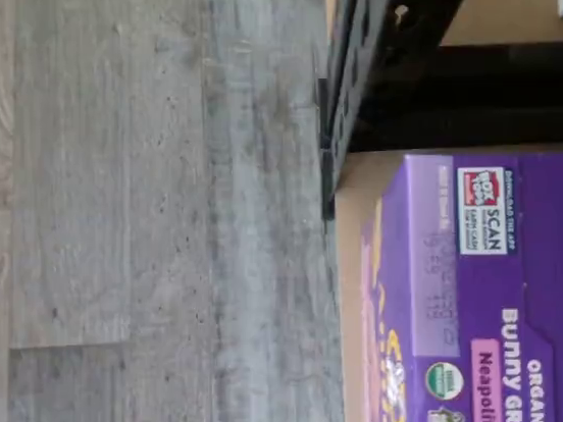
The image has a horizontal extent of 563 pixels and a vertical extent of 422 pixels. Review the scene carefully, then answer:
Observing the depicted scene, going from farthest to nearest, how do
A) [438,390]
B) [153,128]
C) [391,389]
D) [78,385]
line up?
[153,128], [78,385], [391,389], [438,390]

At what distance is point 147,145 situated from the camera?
46.0 cm

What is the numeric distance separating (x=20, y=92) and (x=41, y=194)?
0.081 meters

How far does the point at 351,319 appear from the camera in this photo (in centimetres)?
36.5

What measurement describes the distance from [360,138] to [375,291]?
14.1cm

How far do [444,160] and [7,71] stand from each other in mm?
400

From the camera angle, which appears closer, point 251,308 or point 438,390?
point 438,390

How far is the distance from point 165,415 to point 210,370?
0.140 feet

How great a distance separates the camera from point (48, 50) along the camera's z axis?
0.473m

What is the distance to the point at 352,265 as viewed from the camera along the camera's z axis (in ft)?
1.211

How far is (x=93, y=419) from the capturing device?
428 mm

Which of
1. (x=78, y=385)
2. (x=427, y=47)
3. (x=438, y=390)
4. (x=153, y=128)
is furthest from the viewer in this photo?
(x=153, y=128)

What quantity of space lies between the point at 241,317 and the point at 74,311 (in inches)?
4.66

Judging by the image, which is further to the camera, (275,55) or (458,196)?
(275,55)

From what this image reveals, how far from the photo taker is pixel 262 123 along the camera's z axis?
0.462 meters

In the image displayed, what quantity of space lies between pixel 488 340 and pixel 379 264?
0.242 ft

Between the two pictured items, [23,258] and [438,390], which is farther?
[23,258]

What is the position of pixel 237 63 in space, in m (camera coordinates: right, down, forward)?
(-0.034, -0.112, 0.470)

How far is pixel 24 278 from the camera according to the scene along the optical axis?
1.463 ft

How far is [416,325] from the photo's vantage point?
17.0 centimetres

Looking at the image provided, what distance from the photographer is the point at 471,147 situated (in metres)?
0.367

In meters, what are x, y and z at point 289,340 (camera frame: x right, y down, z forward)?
(0.005, 0.092, 0.436)

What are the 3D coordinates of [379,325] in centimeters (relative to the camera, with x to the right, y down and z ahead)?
(3.7, 4.3, 23.3)
